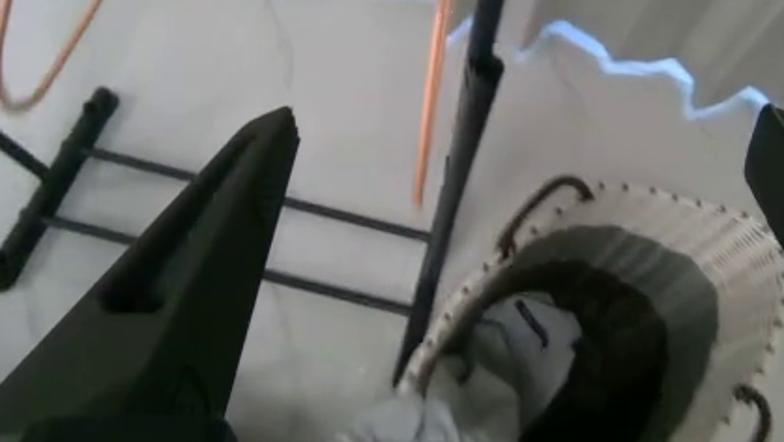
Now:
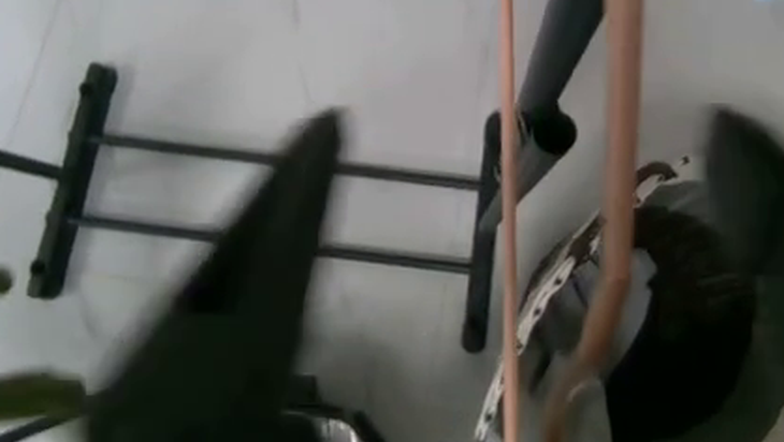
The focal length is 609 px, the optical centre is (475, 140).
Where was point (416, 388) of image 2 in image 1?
[340, 423]
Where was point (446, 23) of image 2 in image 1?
[419, 99]
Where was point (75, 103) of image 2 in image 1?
[76, 117]
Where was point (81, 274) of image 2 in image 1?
[37, 272]
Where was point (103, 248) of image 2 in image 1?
[67, 249]
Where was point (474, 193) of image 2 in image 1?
[424, 244]
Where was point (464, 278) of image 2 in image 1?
[405, 319]
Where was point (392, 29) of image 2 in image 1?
[371, 97]
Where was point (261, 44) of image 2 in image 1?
[254, 94]
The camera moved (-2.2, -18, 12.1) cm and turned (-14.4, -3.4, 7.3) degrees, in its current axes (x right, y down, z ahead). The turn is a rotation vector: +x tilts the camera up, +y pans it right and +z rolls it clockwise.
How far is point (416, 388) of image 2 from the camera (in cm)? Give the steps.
Match in image 1: (340, 423)
Lens distortion: small
With the camera's turn undone = (340, 423) rotated by (14.4, 3.4, -7.3) degrees = (411, 263)
Shift in y = 263 - 388 = -125 px
Pixels from centre = 263 - 140 = 123 px
Depth = (focal length * move down - pixels from centre * move ahead) / shift = (609 * (-18) - 123 * 12.1) / (-125) = (-10962 - 1488.3) / (-125) = -12450.3 / (-125) = 99.6 cm
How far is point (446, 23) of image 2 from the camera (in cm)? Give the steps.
Match in image 1: (419, 99)
Lens distortion: small
With the camera's turn undone = (419, 99) rotated by (14.4, 3.4, -7.3) degrees = (438, -54)
Shift in y = -54 - 23 = -77 px
Pixels from centre = -54 - 140 = -194 px
Depth = (focal length * move down - pixels from centre * move ahead) / shift = (609 * (-18) - (-194) * 12.1) / (-77) = (-10962 - (-2347.4)) / (-77) = -8614.6 / (-77) = 111.9 cm
